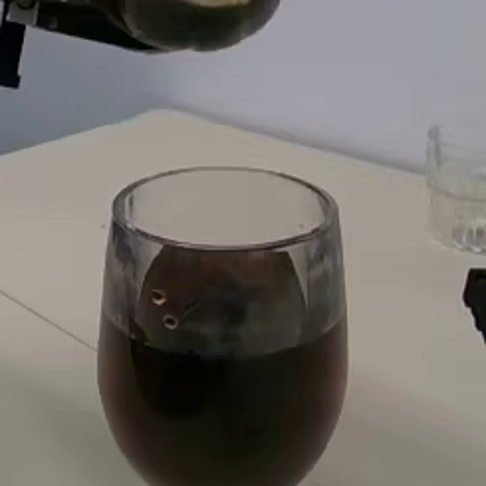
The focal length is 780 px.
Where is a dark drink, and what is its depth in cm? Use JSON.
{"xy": [223, 433], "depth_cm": 19.6}
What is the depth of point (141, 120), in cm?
87.5
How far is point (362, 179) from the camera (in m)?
0.69
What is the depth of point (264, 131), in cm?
80.3
